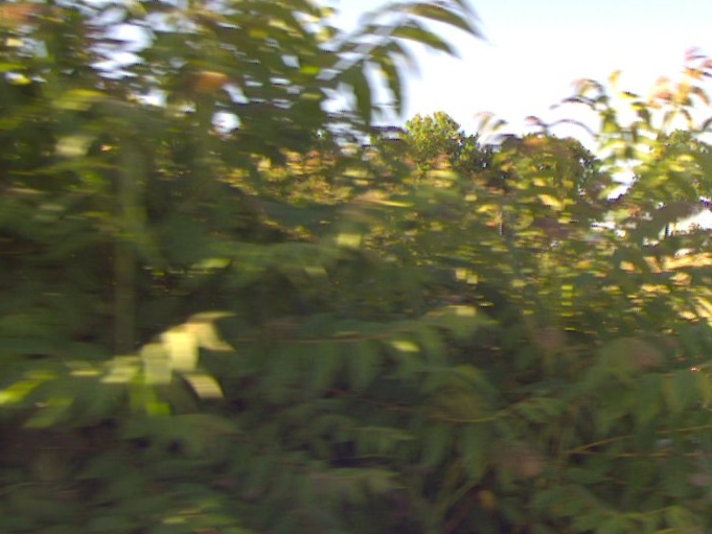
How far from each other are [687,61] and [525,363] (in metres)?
0.93

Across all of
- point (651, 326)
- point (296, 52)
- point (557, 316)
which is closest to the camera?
point (296, 52)

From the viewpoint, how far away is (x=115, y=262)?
6.85ft

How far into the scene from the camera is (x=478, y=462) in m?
2.31

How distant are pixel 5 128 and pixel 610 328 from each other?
54.3 inches

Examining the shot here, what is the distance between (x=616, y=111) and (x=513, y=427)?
99cm

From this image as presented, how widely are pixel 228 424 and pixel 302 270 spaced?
31 cm

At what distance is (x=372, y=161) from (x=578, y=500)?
0.86 metres

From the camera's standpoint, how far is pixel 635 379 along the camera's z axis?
204 cm

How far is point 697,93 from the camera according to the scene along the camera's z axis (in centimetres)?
259

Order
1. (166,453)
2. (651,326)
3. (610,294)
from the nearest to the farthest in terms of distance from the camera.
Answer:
(166,453) < (651,326) < (610,294)

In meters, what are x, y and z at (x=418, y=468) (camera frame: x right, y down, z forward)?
(0.15, 0.45, 2.36)

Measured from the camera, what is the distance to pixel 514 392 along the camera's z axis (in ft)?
6.56

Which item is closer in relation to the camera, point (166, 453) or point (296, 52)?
point (166, 453)

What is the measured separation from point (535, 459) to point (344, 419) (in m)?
0.48

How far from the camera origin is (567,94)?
280cm

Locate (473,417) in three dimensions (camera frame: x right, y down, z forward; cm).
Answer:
(23, 29, 201)

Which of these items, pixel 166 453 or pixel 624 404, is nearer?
pixel 166 453

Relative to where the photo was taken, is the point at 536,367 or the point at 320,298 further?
the point at 536,367

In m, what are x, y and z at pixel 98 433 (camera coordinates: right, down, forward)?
(-0.49, 0.31, 1.96)

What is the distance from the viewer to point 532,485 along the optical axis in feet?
7.75

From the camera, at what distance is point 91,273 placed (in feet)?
6.45

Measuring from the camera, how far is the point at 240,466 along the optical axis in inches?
75.8
